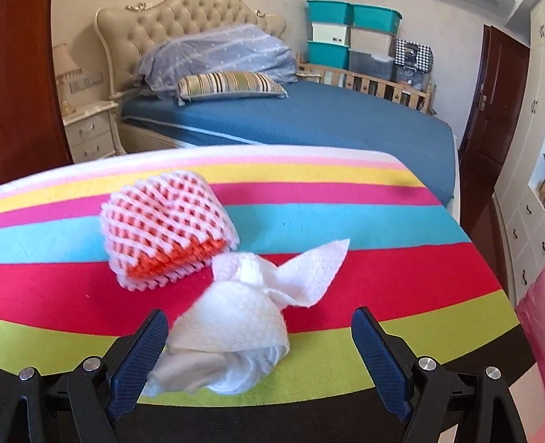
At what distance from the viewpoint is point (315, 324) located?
0.149 m

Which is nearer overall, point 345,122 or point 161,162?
point 161,162

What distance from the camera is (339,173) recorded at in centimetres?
30.9

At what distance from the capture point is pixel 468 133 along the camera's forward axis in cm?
263.6

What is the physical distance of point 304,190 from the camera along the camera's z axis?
0.888 feet

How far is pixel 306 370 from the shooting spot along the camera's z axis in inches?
4.92

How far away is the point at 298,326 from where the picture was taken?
146 millimetres

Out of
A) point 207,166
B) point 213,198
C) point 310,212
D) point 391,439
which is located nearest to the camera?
point 391,439

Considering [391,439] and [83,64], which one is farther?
[83,64]

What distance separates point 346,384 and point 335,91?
1949 millimetres

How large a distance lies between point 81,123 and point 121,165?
132.4 centimetres

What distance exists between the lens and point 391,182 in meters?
0.307

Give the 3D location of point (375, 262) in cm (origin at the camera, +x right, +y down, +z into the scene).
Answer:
(8.3, 3.2, 19.3)

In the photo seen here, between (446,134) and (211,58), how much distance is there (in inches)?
61.62

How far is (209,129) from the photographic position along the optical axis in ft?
3.409

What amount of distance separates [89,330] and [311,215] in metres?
0.205

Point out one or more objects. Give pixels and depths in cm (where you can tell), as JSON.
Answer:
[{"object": "foam fruit net", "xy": [167, 235]}, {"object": "crumpled white tissue", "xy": [236, 339], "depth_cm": 9.8}, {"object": "striped tablecloth", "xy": [404, 235], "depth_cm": 22.4}]

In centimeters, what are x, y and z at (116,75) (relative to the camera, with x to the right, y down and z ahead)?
(-108.4, -108.6, 136.6)
